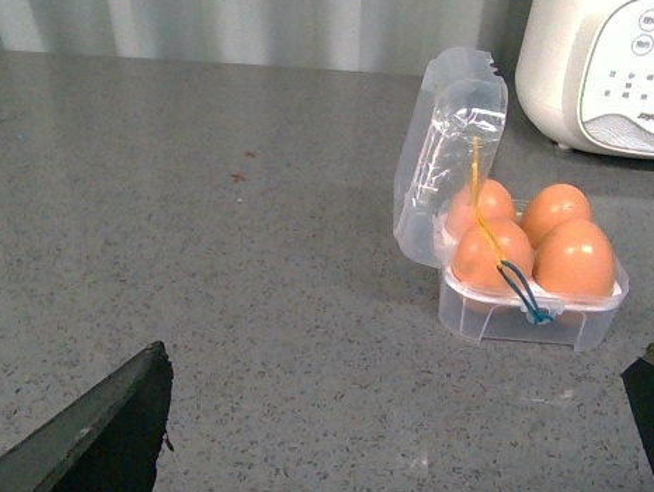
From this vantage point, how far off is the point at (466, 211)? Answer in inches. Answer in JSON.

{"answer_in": 11.0}

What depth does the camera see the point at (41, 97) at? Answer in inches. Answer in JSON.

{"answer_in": 24.1}

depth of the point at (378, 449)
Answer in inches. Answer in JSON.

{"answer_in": 9.6}

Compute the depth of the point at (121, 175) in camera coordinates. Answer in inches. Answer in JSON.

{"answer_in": 18.0}

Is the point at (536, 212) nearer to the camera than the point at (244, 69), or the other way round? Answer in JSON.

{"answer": "point at (536, 212)"}

